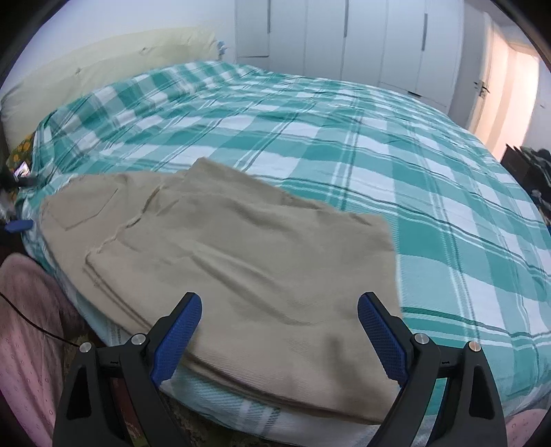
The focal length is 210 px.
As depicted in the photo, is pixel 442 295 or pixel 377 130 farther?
pixel 377 130

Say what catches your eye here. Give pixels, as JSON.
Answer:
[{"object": "lit doorway", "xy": [509, 100]}, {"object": "person", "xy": [27, 326]}]

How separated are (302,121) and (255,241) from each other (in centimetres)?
41.5

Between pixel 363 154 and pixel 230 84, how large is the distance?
3.004ft

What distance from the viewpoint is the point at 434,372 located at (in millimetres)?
46

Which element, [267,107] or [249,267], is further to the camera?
[267,107]

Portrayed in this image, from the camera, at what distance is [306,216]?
0.803 feet

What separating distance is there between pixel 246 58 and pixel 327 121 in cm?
211.8

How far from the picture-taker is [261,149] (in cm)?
39.2

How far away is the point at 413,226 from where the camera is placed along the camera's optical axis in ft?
0.823

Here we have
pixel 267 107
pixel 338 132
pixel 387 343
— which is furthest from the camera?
pixel 267 107

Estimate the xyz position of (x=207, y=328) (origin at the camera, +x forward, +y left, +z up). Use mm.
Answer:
(140, 53, -69)

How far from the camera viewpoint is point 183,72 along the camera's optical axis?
715 millimetres

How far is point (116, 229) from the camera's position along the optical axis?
21.9 centimetres

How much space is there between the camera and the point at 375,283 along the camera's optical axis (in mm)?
170

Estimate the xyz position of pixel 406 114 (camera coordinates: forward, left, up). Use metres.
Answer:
(0.671, -0.543, 0.520)

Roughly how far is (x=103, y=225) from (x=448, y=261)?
0.468 m

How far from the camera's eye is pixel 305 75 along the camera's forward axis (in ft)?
5.684
